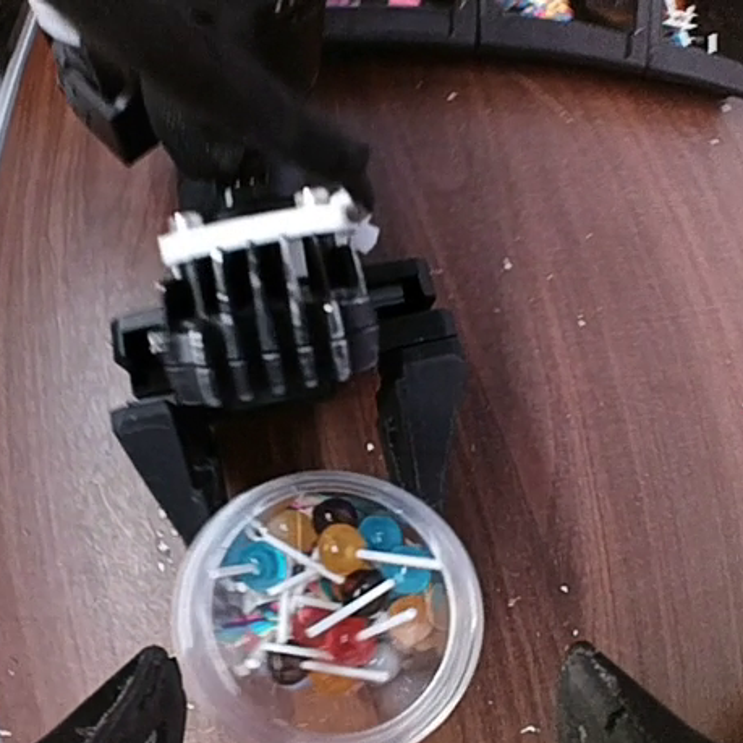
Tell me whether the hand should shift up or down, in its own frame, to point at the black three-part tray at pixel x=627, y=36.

up

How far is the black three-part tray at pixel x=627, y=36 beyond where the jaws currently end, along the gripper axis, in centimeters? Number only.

28.5

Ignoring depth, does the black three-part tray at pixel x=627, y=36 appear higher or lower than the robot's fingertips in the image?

higher

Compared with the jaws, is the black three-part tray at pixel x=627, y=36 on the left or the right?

right

